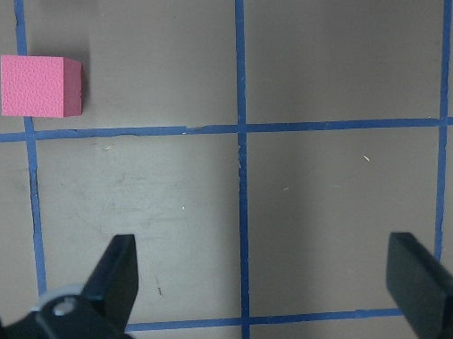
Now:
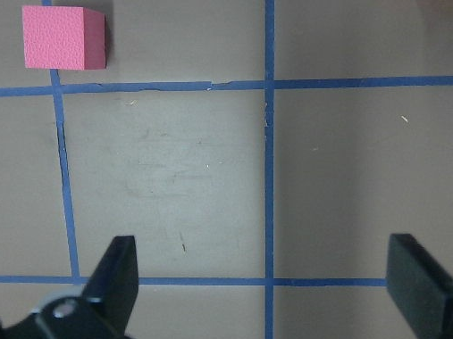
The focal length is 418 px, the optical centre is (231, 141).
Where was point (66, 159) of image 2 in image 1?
[38, 205]
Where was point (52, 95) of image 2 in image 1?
[25, 142]
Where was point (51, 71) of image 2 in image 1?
[25, 118]
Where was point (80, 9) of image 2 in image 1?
[60, 59]
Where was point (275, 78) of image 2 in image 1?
[247, 122]
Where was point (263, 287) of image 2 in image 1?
[239, 327]
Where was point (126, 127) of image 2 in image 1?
[101, 171]
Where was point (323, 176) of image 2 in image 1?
[295, 214]
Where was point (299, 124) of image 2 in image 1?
[271, 165]
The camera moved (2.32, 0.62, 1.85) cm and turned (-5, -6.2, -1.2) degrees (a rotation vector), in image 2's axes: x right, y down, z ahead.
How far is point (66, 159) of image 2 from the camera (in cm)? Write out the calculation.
Same point in image 1: (38, 205)
Lens distortion: small
Without the rotation = (38, 205) rotated by (5, 6.2, 1.2) degrees = (91, 163)
Disparity in x = 91 - 66 = 25 px
Pixels from centre = 91 - 231 = -140 px
Depth = (focal length * move right - pixels from centre * move ahead) / disparity = (418 * 2.32 - (-140) * 1.85) / 25 = (969.76 - (-259)) / 25 = 1228.76 / 25 = 49.2 cm
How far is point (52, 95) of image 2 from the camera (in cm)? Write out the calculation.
Same point in image 1: (25, 142)
Lens distortion: small
Without the rotation = (25, 142) rotated by (5, 6.2, 1.2) degrees = (78, 103)
Disparity in x = 78 - 52 = 26 px
Pixels from centre = 78 - 231 = -153 px
Depth = (focal length * move right - pixels from centre * move ahead) / disparity = (418 * 2.32 - (-153) * 1.85) / 26 = (969.76 - (-283.05)) / 26 = 1252.81 / 26 = 48.2 cm
